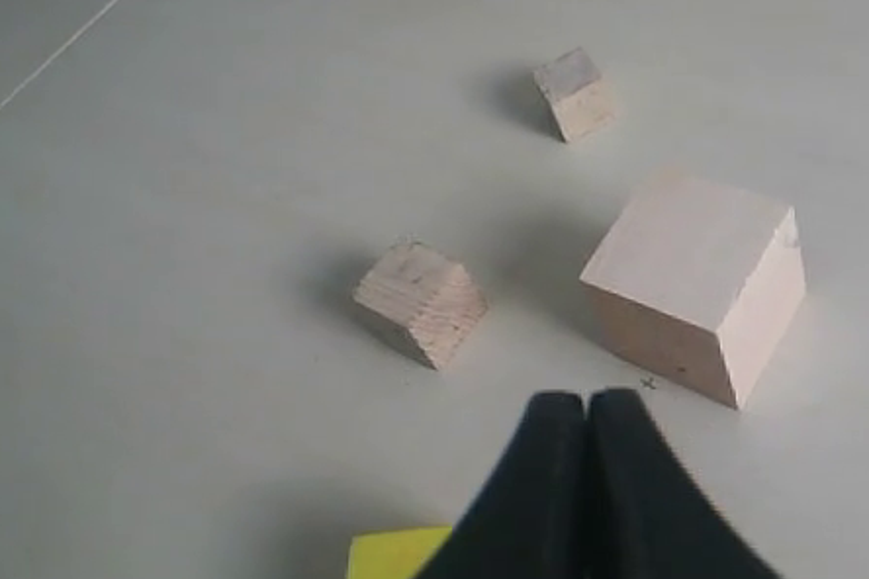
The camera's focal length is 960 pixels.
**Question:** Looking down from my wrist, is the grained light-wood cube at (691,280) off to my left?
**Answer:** no

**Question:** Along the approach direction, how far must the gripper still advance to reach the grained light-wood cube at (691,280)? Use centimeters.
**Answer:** The along-axis distance from the fingertips to the grained light-wood cube at (691,280) works out to 31.7cm.

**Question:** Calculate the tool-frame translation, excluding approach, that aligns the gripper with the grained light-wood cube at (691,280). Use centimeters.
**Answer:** The sideways and vertical offset from the gripper's axis to the grained light-wood cube at (691,280) is 5.9cm right and 12.6cm down.

